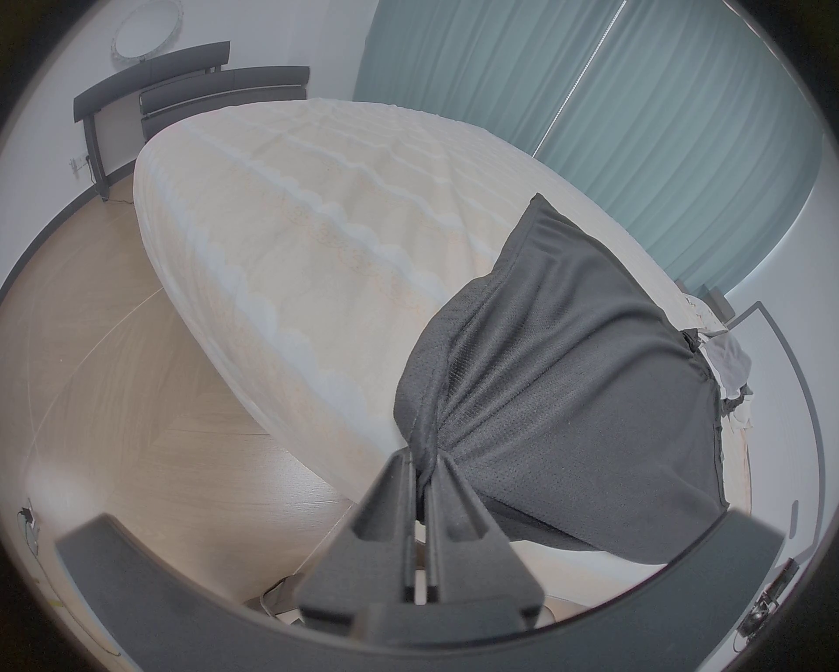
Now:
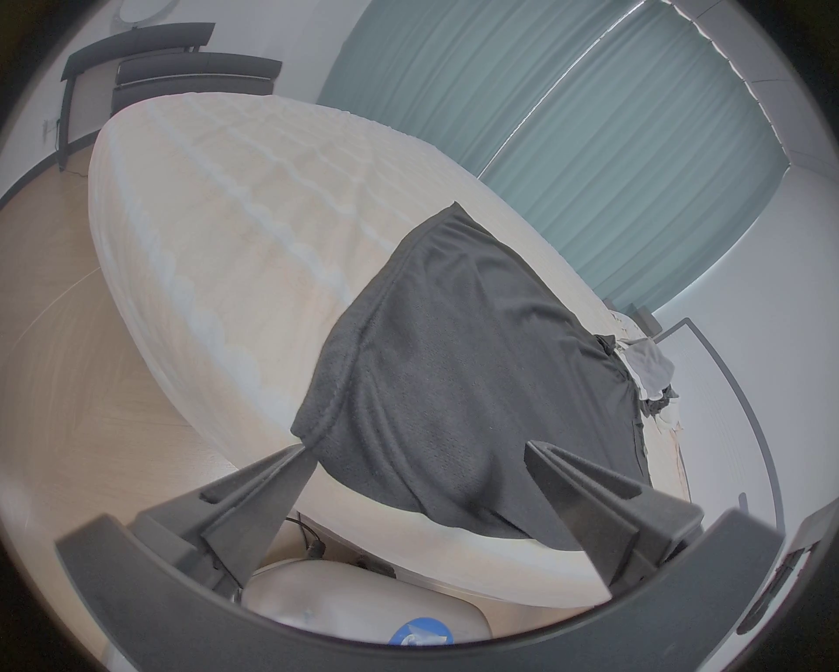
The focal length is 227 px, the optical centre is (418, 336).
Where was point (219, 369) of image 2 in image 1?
[364, 436]
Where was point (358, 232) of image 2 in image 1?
[470, 247]
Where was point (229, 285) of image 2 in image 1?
[358, 335]
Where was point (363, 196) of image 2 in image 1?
[456, 200]
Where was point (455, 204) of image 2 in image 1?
[538, 196]
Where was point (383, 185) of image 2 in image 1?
[466, 183]
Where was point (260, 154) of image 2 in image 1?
[334, 161]
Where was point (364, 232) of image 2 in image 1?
[475, 246]
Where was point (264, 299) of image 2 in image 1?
[404, 348]
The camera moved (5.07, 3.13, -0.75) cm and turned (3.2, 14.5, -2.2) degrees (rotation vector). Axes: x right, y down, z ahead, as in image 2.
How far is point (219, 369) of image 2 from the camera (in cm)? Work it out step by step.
Same point in image 1: (364, 436)
Lens distortion: too large to triangulate
Depth ≈ 9.0 cm
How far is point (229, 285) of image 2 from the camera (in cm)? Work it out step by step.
Same point in image 1: (358, 335)
Lens distortion: too large to triangulate
Depth ≈ 10.1 cm
